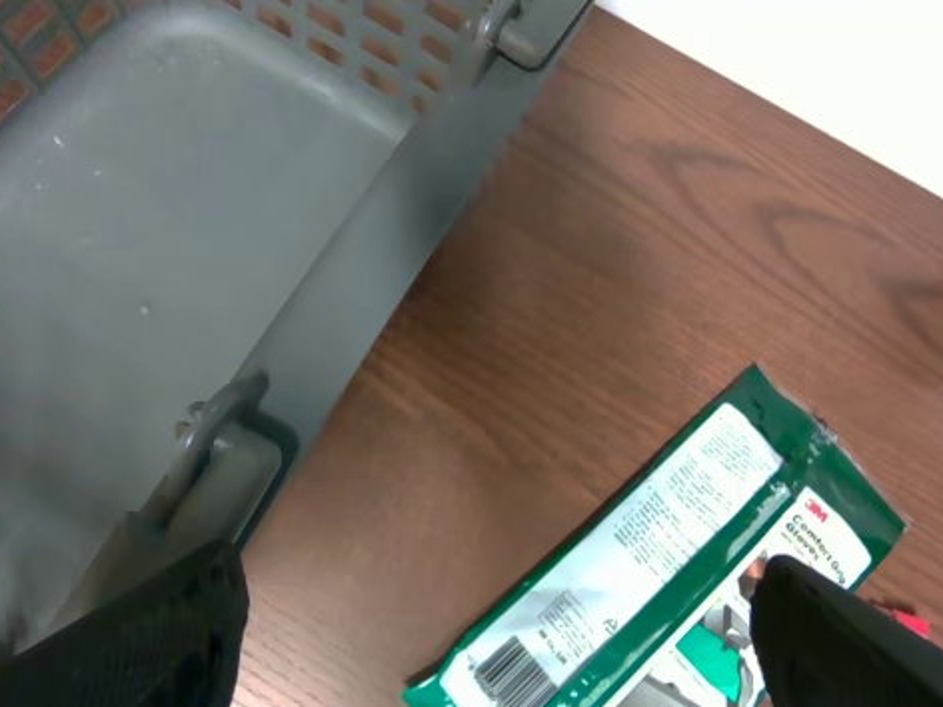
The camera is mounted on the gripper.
Query: If the gripper wants to steer clear of the barcode located at [514, 680], which way should it move laterally?
Result: left
Query: In the wrist camera's frame, what's the left/right, up/down and forward/back translation from the barcode located at [514, 680] to the green packet located at [616, 628]?
Result: 5.7 centimetres to the right, 2.2 centimetres up, 1.4 centimetres forward
